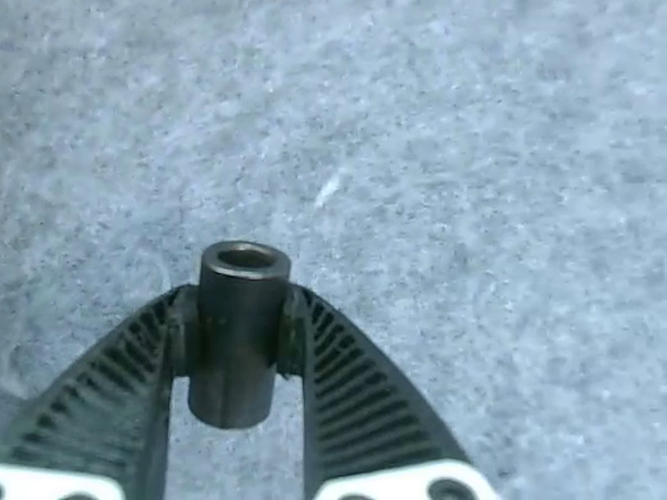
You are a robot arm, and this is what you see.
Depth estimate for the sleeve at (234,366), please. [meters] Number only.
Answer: 0.117
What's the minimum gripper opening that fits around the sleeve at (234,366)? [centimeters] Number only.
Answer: 1.7
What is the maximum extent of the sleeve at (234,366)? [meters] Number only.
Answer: 0.039
